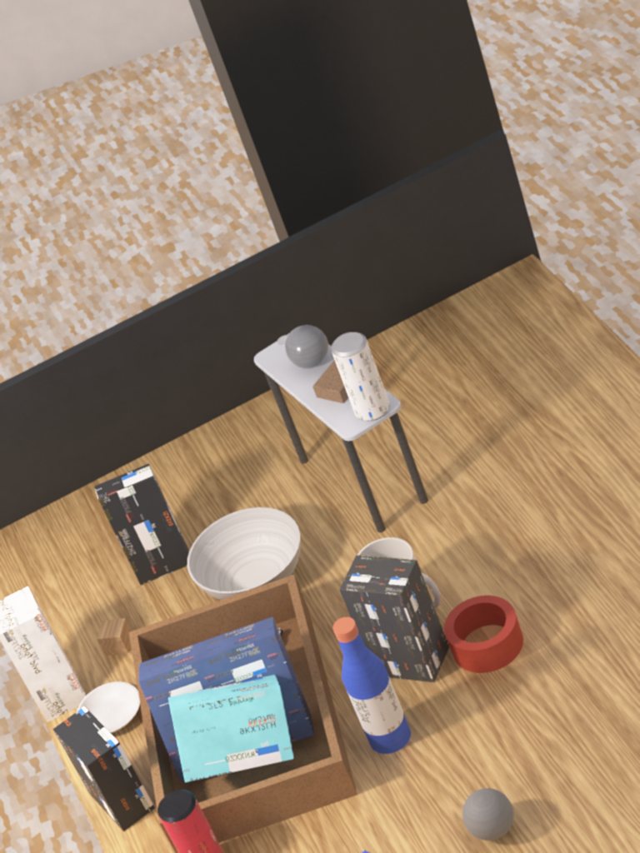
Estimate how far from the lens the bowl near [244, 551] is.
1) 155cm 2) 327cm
2) 327cm

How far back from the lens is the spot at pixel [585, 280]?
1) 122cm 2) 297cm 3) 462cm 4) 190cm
3) 462cm

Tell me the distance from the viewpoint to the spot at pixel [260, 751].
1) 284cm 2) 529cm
1) 284cm

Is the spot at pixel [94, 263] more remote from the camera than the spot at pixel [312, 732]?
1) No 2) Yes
2) Yes

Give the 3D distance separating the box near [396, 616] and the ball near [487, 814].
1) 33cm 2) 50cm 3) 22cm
1) 33cm

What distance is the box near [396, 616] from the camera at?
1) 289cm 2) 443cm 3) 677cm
1) 289cm

